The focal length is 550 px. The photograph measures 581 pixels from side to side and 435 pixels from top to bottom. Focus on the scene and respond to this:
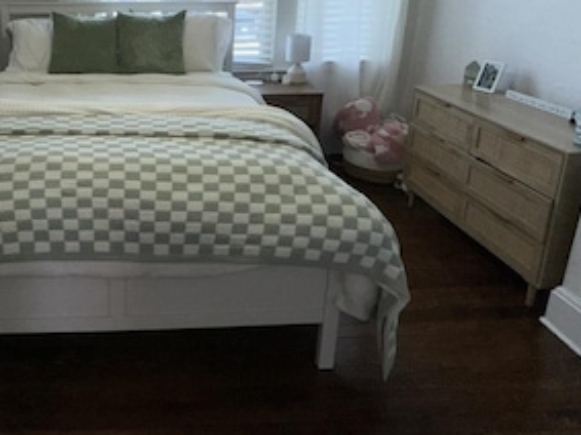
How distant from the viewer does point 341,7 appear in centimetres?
355

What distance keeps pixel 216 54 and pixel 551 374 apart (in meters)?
2.09

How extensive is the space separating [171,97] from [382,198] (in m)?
1.48

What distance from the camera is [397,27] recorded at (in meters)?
3.64

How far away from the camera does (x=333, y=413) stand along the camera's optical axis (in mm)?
1944

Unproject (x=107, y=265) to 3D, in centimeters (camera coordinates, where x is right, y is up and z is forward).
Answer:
(-57, -15, 169)

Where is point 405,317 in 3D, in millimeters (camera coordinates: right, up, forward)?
(404, -359, 2463)

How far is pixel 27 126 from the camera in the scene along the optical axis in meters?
1.85

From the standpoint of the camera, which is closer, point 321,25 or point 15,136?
point 15,136

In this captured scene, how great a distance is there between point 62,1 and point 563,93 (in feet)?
8.76

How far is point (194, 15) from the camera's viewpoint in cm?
311

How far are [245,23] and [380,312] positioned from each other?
2.30m

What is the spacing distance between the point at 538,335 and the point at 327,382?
0.89 m

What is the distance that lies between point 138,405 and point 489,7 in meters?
2.69

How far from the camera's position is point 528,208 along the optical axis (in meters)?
2.49

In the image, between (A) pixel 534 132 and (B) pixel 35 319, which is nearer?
(B) pixel 35 319

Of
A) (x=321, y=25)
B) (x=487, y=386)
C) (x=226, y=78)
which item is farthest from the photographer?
(x=321, y=25)

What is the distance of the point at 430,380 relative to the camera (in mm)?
2158

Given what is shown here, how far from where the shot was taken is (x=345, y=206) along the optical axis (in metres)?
1.83

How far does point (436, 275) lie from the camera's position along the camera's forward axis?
2777 mm

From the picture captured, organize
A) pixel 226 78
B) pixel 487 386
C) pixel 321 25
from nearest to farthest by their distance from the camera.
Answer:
pixel 487 386 → pixel 226 78 → pixel 321 25

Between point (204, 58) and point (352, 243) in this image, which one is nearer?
point (352, 243)

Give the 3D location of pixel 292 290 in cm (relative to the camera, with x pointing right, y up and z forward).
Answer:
(-2, -22, 194)
